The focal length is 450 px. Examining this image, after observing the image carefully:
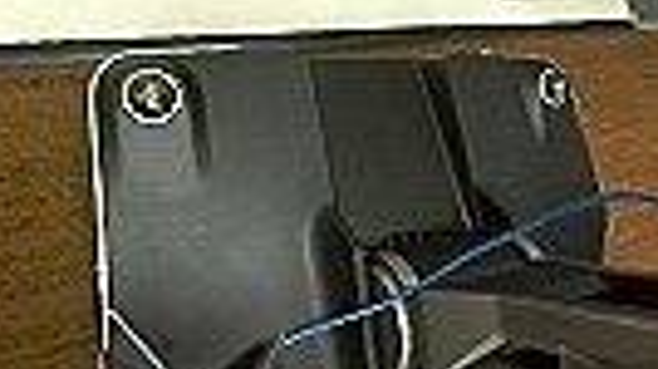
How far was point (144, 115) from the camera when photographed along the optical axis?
0.429 meters

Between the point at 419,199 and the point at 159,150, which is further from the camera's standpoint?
the point at 419,199

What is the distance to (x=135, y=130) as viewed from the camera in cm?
42.8

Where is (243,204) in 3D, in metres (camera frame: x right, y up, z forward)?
(-0.085, -0.019, 0.451)

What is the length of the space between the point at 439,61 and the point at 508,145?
0.146 meters

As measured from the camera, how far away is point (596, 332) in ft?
0.794

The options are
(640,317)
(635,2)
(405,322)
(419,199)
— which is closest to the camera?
(640,317)

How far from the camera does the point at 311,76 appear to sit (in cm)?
55.1

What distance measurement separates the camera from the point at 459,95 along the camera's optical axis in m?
0.577

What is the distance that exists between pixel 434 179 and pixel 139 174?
34.6 centimetres

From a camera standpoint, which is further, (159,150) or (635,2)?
(635,2)

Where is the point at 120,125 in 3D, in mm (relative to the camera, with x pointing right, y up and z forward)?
(-194, 56, 424)

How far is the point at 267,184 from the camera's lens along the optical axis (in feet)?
1.516

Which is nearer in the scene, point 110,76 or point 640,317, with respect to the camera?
point 640,317

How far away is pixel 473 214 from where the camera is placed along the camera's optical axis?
0.557m

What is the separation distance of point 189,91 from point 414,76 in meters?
0.312

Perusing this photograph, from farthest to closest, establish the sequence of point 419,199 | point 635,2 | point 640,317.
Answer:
point 635,2 → point 419,199 → point 640,317

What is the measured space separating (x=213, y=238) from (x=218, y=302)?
0.060 m

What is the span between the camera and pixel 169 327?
40.9 centimetres

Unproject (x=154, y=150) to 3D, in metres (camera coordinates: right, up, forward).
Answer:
(-0.166, 0.033, 0.433)

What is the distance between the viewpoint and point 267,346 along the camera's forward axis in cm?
13.0

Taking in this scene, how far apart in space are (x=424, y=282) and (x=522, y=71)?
1.348 ft

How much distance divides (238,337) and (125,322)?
0.098m
